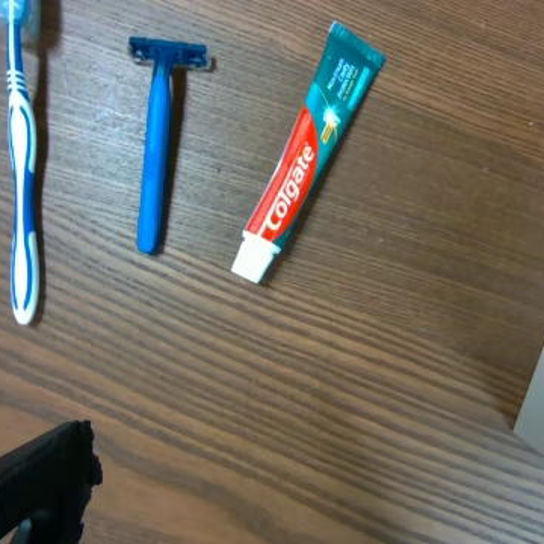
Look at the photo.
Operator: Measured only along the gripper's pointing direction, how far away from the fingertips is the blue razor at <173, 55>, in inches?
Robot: 8.2 in.
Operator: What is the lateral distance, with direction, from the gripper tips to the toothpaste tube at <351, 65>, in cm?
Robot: 1.0 cm to the right.
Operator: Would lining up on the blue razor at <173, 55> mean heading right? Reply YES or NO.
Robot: NO.
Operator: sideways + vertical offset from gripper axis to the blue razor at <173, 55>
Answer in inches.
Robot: 3.3 in to the left, 2.5 in up.
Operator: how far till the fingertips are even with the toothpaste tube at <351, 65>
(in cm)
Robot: 21.4 cm.
